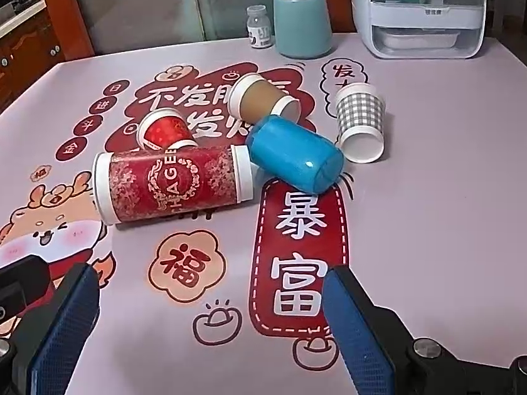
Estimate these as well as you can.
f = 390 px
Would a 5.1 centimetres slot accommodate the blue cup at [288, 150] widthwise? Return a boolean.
false
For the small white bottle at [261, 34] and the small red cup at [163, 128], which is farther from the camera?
the small white bottle
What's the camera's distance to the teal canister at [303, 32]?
67.9 centimetres
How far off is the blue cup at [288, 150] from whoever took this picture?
42.9 centimetres
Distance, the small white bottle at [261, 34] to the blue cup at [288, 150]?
43.2 centimetres
